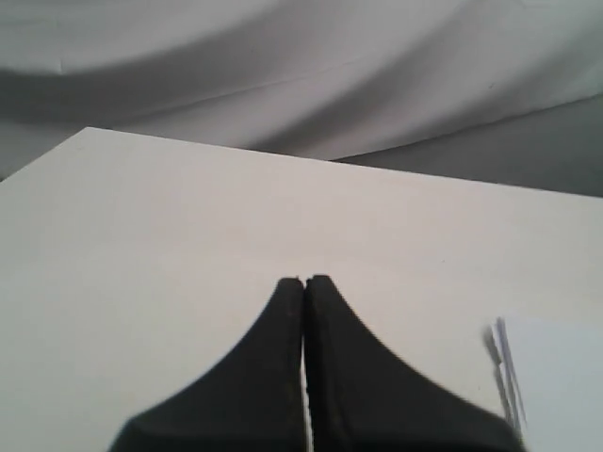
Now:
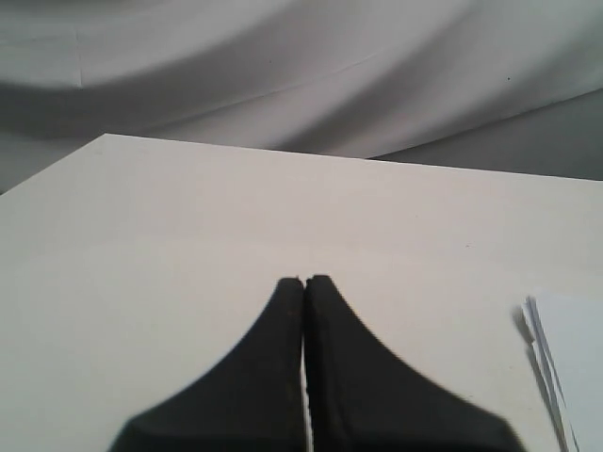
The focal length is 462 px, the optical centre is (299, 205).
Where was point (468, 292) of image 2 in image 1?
[443, 309]
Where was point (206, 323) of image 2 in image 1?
[190, 337]
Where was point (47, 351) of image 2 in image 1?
[33, 363]
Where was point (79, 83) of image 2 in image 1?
[60, 69]
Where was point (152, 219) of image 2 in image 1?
[136, 222]
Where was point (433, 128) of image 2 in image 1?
[418, 128]
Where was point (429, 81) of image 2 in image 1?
[416, 82]
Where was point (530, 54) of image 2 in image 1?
[517, 61]
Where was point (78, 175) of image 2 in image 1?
[61, 170]
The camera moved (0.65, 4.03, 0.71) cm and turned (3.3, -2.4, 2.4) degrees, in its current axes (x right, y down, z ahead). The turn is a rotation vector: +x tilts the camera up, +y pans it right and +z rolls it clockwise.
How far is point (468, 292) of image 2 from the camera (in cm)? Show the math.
Same point in image 1: (443, 309)
Lens distortion: small
With the camera's turn undone = (443, 309) rotated by (-3.3, 2.4, -2.4) degrees = (472, 332)
Parallax in y = 332 - 292 = 40 px
Pixels from centre = 332 - 205 = 127 px
Depth = (focal length × move down - pixels from centre × move ahead) / parallax = (462 × 4.03 - 127 × 0.71) / 40 = (1861.86 - 90.17) / 40 = 1771.69 / 40 = 44.3 cm
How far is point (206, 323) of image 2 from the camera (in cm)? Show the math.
Same point in image 1: (190, 337)
Lens distortion: small
With the camera's turn undone = (190, 337) rotated by (-3.3, 2.4, -2.4) degrees = (215, 369)
Parallax in y = 369 - 323 = 46 px
Pixels from centre = 369 - 205 = 164 px
Depth = (focal length × move down - pixels from centre × move ahead) / parallax = (462 × 4.03 - 164 × 0.71) / 46 = (1861.86 - 116.44) / 46 = 1745.42 / 46 = 37.9 cm
